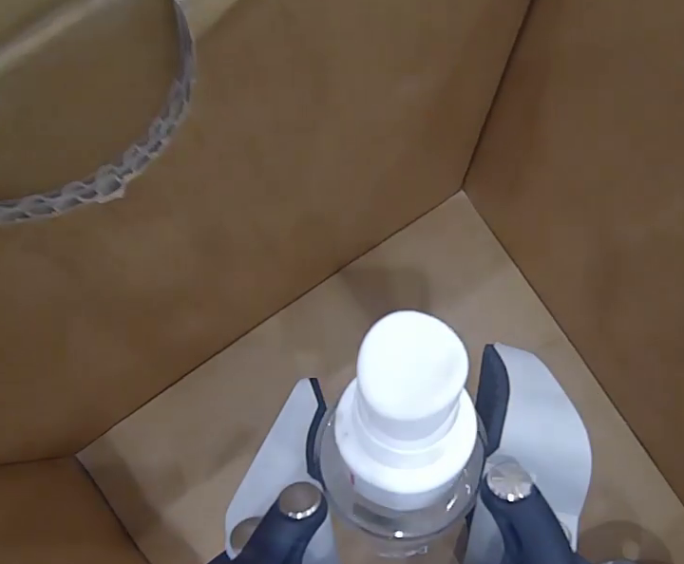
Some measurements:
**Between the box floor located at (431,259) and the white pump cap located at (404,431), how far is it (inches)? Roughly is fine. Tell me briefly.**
approx 6 in

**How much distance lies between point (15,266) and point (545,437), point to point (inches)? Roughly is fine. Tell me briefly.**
Around 4 in, point to point.

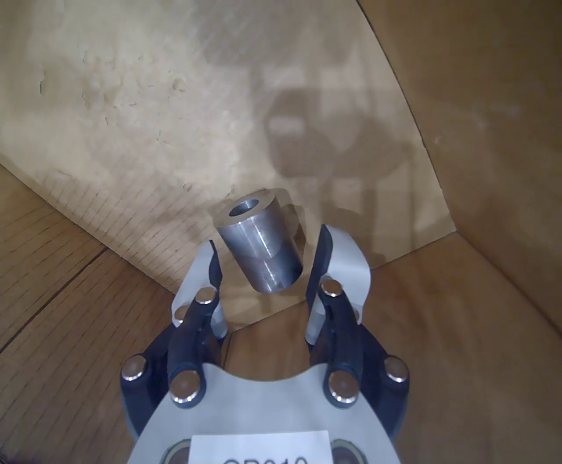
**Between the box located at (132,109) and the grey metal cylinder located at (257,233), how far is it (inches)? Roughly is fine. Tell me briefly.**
approx 4 in

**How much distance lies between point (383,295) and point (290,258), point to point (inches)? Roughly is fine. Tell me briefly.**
Around 3 in, point to point.

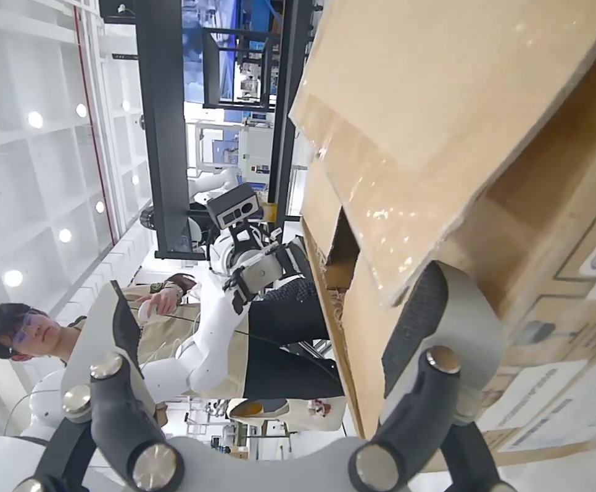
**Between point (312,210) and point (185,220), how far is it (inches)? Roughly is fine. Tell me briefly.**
approx 30 in

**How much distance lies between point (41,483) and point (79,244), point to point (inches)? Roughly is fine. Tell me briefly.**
Around 233 in, point to point.

